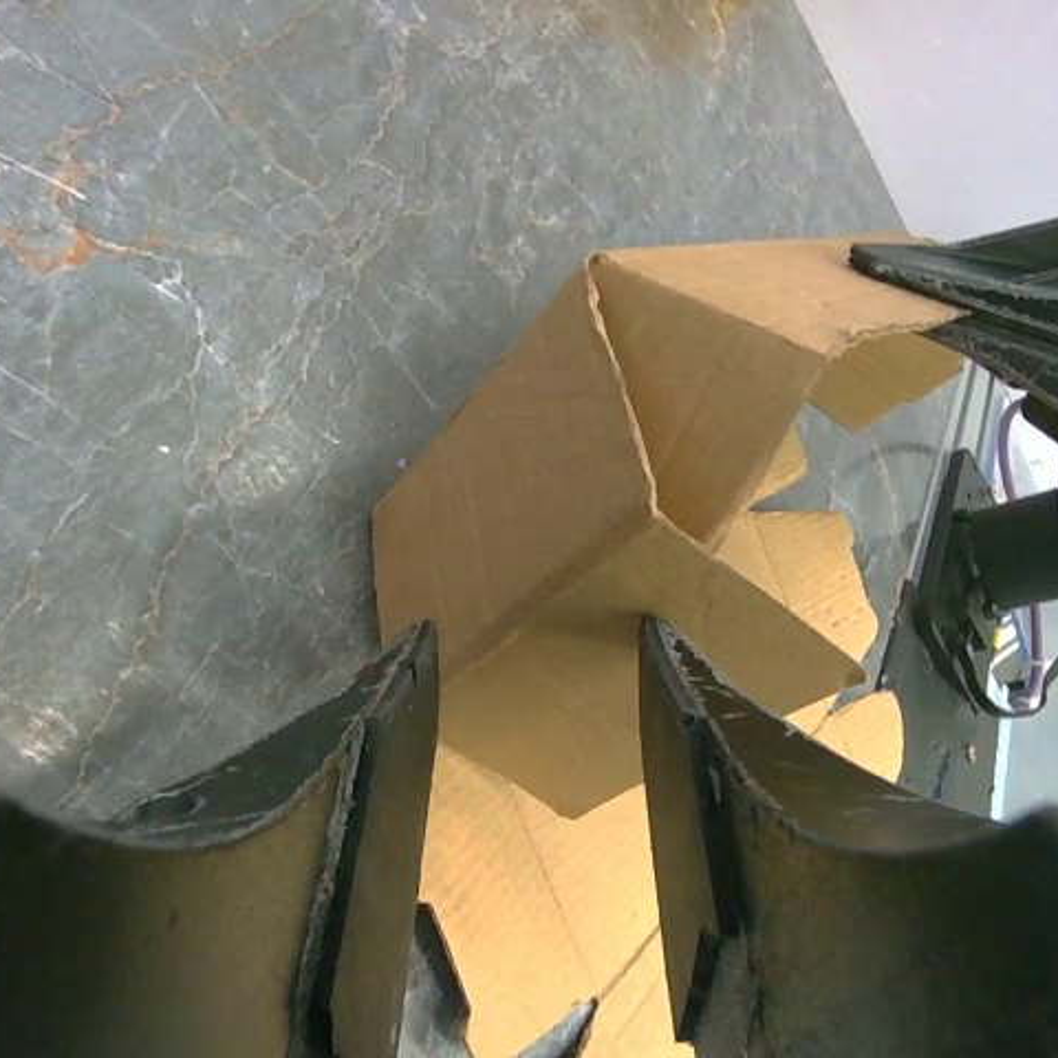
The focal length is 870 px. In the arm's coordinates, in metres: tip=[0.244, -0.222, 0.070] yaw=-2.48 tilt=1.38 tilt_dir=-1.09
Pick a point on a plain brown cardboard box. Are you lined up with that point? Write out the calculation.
Plain brown cardboard box: pixel (576, 505)
Where the gripper would land, going straight down: (520, 649)
Gap right in the picture ≈ -0.005 m, ignoring height (the point only appears right of the landing spot because of the viewpoint)
Gap up in the picture ≈ 0.020 m
Picture right, in the arm's axes = (cos(yaw), sin(yaw)) = (cos(-2.48), sin(-2.48)) = (-0.789, -0.614)
Picture up, in the arm's axes = (-sin(yaw), cos(yaw)) = (0.614, -0.789)
Move = gap right * picture right + gap up * picture up = -0.005 * (-0.789, -0.614) + 0.020 * (0.614, -0.789) = (0.016, -0.013) m
Goal = tip + move = (0.244, -0.222) + (0.016, -0.013) = (0.260, -0.235) m
Length of the move = sqrt(0.016^2 + (-0.013)^2) = 0.021 m
Lined up (within 0.02 m)? 0.021 >= 0.02, so no
